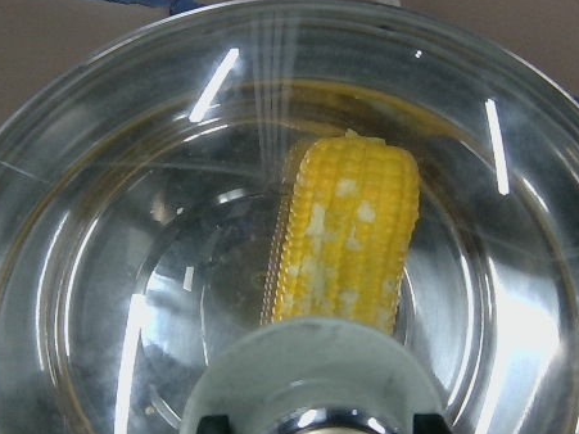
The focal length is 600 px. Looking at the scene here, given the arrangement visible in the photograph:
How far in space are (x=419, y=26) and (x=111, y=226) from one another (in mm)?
143

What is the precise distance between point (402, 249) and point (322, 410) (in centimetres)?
10.6

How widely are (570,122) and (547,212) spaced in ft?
0.11

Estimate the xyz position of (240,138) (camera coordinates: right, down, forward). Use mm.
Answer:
(-20, -32, 245)

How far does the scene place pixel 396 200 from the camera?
22.2 centimetres

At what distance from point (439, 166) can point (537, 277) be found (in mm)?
54

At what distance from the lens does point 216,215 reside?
0.28 metres

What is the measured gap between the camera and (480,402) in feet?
0.82

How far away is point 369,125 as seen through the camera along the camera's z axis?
22.4cm

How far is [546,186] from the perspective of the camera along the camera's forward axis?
0.20 metres

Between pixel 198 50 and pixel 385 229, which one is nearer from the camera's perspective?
pixel 198 50

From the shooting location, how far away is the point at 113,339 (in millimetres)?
262

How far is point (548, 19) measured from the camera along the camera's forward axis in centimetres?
32.2

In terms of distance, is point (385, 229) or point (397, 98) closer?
point (397, 98)

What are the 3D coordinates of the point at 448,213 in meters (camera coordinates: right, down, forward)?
(0.065, -0.001, 0.246)

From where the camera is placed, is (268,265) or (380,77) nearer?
(380,77)

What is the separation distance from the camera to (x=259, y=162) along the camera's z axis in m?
0.26

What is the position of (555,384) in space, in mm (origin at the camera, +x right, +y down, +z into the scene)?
(97, 61, 219)

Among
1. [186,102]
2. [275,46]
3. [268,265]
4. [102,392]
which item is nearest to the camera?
[275,46]

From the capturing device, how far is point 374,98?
0.20 meters

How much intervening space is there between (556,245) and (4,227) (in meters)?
0.19

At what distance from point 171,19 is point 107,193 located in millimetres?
77

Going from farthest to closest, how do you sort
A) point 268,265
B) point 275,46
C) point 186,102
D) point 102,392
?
point 268,265 > point 102,392 > point 186,102 > point 275,46
